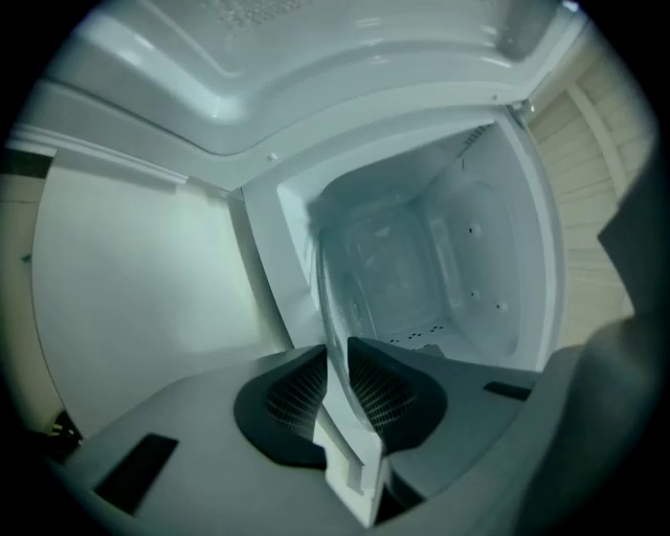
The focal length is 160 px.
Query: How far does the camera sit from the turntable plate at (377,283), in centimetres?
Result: 29.5 centimetres
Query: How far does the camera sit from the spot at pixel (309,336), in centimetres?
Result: 11.8 centimetres
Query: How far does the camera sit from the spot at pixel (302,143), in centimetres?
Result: 7.3 centimetres
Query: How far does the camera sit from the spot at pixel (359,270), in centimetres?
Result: 29.4 centimetres
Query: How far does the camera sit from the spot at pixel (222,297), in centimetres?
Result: 9.5 centimetres
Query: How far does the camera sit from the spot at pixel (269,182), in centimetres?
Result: 9.6 centimetres
